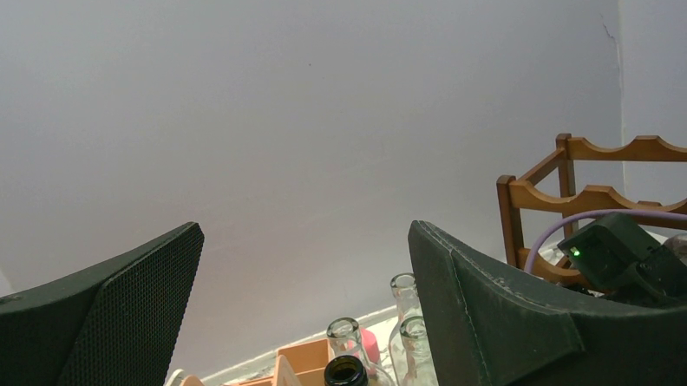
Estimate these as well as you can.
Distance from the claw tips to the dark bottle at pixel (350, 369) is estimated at 14.8cm.
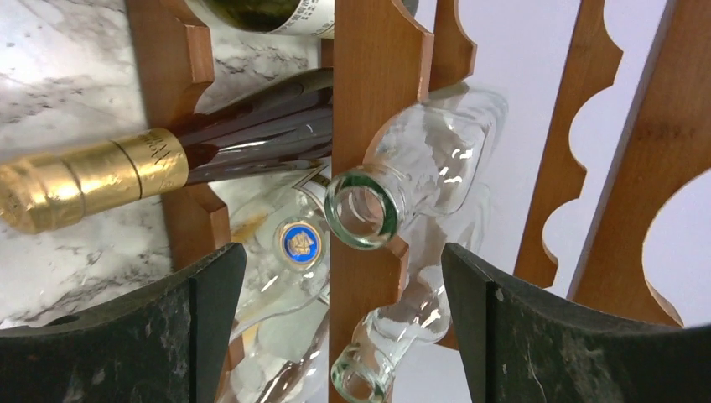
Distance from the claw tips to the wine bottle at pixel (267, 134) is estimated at 10.1cm.
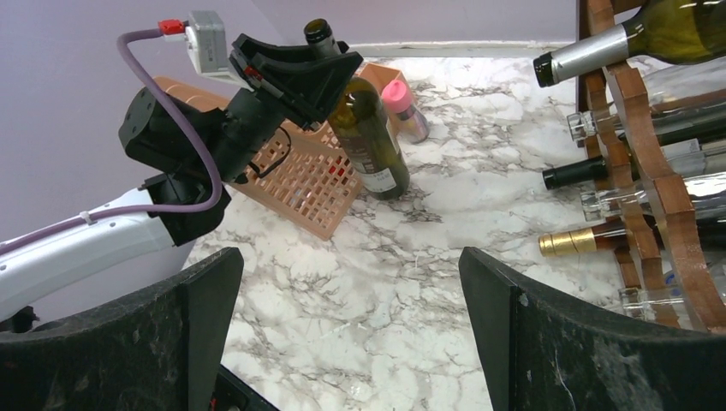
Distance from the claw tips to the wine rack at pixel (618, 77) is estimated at 27.3cm.
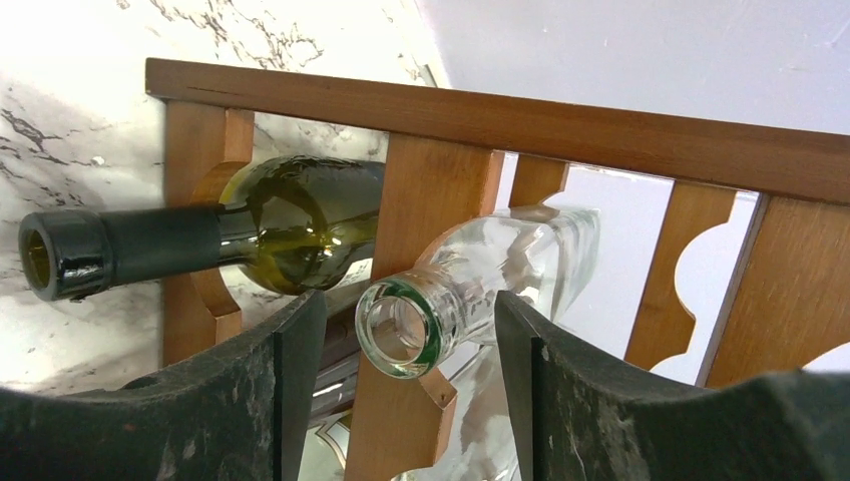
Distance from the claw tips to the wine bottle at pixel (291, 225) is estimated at 8.5cm.
